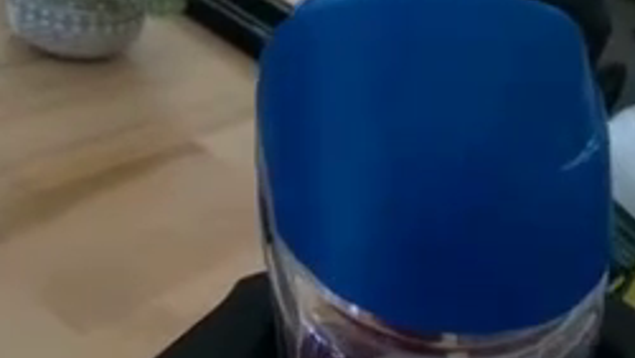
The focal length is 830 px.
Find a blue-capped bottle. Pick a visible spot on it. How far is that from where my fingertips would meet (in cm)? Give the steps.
Where the fingertips would meet: at (417, 324), depth ≈ 11.0 cm
Blue-capped bottle: at (435, 199), depth ≈ 7.9 cm
Forward = object depth − fingertip depth = 7.9 − 11.0 = -3.1 cm
Right of the fingertips ≈ -0.1 cm
Down from the fingertips ≈ -1.7 cm
Straight-line distance = √(forward² + right² + down²) = √((-3.1)² + (-0.1)² + (-1.7)²) = 3.5 cm
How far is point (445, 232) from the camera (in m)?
0.078
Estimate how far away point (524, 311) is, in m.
0.079
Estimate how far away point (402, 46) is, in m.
0.083
